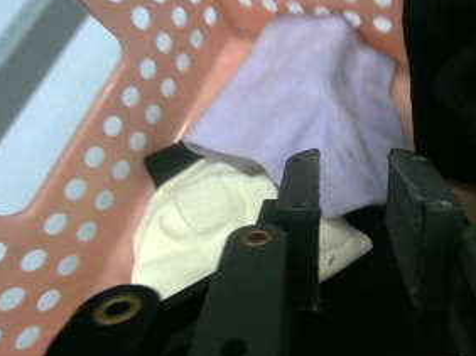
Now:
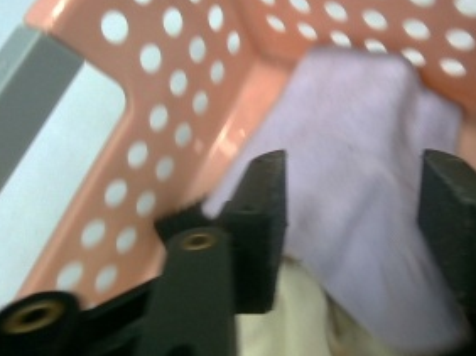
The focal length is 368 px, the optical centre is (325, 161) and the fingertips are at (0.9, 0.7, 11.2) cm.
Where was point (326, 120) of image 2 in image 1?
[282, 66]
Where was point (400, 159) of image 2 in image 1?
[340, 91]
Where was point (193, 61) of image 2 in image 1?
[176, 26]
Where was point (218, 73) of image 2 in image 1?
[197, 40]
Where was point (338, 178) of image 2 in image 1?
[290, 104]
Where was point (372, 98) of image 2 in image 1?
[317, 47]
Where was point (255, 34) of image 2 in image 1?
[228, 11]
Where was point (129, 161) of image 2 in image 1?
[123, 100]
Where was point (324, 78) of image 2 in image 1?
[282, 37]
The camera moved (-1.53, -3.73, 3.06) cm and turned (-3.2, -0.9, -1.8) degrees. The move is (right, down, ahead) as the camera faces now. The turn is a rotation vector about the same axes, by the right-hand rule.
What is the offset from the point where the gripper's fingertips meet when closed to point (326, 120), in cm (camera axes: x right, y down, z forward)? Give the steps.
Match in image 1: (282, 66)
Lens distortion: small
Without the rotation = (282, 66) rotated by (3.2, 0.9, 1.8) degrees = (291, 43)
Shift in y = 43 - 120 = -77 px
Pixels from centre = 43 - 161 = -118 px
Depth = (focal length × move down - pixels from centre × move ahead) / shift = (368 × (-3.73) - (-118) × 3.06) / (-77) = (-1372.64 - (-361.08)) / (-77) = -1011.56 / (-77) = 13.1 cm
Right of the camera = (x - centre x) × depth / focal length = (326 - 325) × 13.1 / 368 = 0.0 cm
Down from the camera = (y - centre y) × depth / focal length = (120 - 161) × 13.1 / 368 = -1.5 cm
Offset = (right, down, depth) - fingertips = (0.0, -1.5, 13.1) - (0.9, 0.7, 11.2) = (-0.9, -2.2, 1.9) cm
Between the fingers? no
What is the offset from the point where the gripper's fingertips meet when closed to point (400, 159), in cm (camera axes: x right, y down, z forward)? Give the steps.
Match in image 1: (340, 91)
Lens distortion: small
Without the rotation = (340, 91) rotated by (3.2, 0.9, 1.8) degrees = (349, 70)
Shift in y = 70 - 159 = -89 px
Pixels from centre = 70 - 161 = -91 px
Depth = (focal length × move down - pixels from centre × move ahead) / shift = (368 × (-3.73) - (-91) × 3.06) / (-89) = (-1372.64 - (-278.46)) / (-89) = -1094.18 / (-89) = 12.3 cm
Right of the camera = (x - centre x) × depth / focal length = (400 - 325) × 12.3 / 368 = 2.5 cm
Down from the camera = (y - centre y) × depth / focal length = (159 - 161) × 12.3 / 368 = -0.1 cm
Offset = (right, down, depth) - fingertips = (2.5, -0.1, 12.3) - (0.9, 0.7, 11.2) = (1.6, -0.8, 1.1) cm
Between the fingers? maybe
